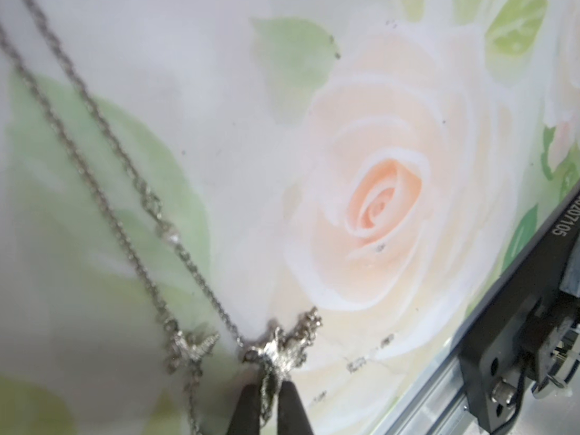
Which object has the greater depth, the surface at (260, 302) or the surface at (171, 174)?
The surface at (260, 302)
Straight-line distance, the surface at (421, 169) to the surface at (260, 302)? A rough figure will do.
7 centimetres
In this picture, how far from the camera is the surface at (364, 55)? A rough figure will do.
9 centimetres
